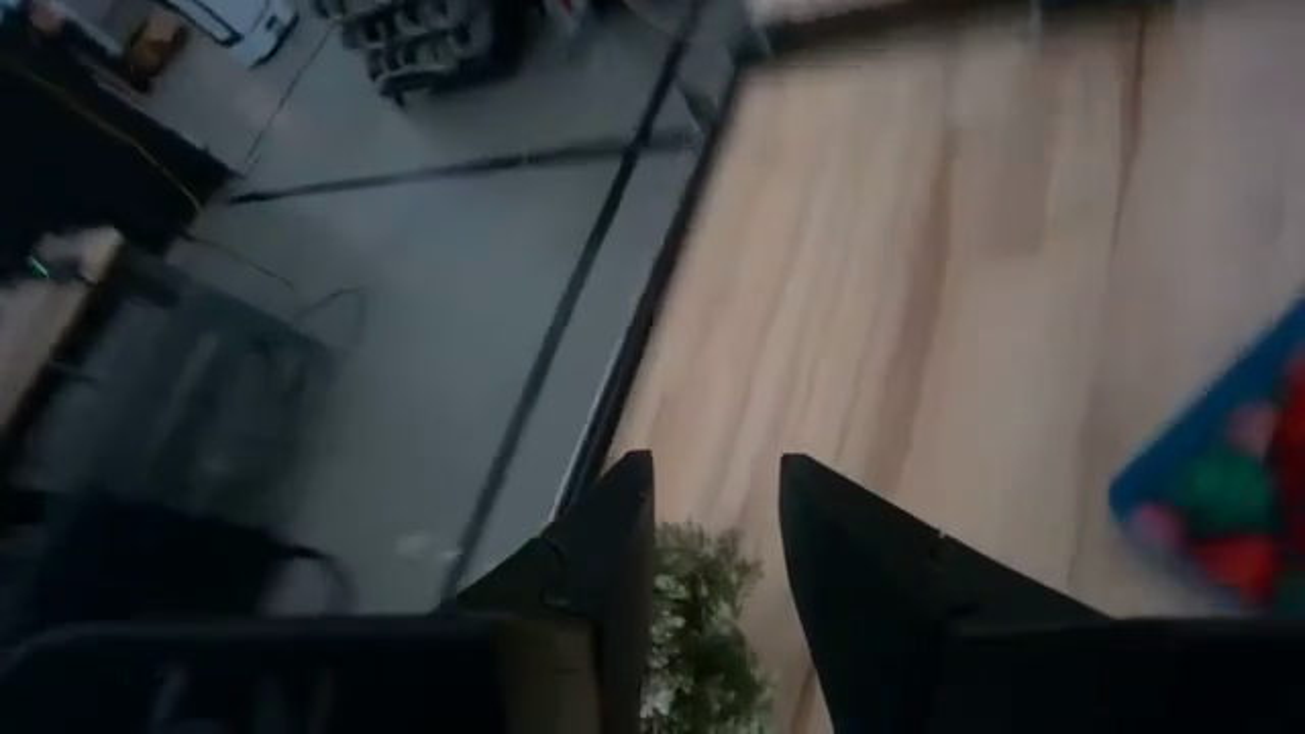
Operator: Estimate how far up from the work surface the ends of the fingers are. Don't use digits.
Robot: forty centimetres
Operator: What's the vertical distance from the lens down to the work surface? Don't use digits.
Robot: forty-nine centimetres
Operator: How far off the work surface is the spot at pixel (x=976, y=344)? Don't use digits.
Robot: zero centimetres
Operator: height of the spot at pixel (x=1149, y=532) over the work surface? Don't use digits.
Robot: two centimetres
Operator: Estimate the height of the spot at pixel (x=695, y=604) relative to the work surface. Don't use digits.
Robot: eighteen centimetres
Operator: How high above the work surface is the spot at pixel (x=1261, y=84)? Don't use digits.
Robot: zero centimetres
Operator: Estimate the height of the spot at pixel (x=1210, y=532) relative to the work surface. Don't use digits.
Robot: three centimetres
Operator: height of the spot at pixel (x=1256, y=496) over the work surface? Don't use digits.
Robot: four centimetres
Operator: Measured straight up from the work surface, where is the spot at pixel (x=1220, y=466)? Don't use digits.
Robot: four centimetres
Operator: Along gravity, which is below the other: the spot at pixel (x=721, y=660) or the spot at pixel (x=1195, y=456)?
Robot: the spot at pixel (x=1195, y=456)
